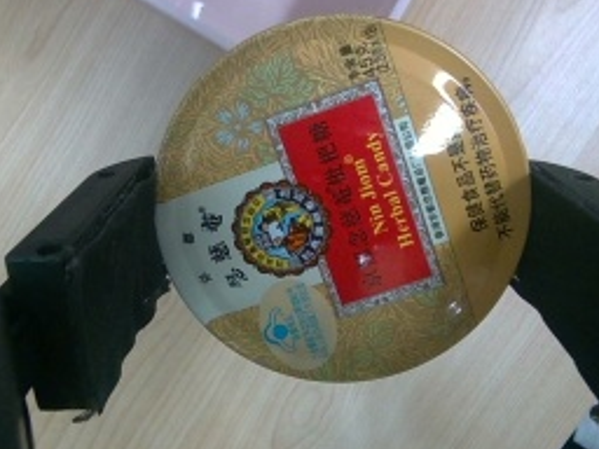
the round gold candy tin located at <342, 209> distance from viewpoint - 9 centimetres
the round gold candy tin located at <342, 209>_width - 7 centimetres
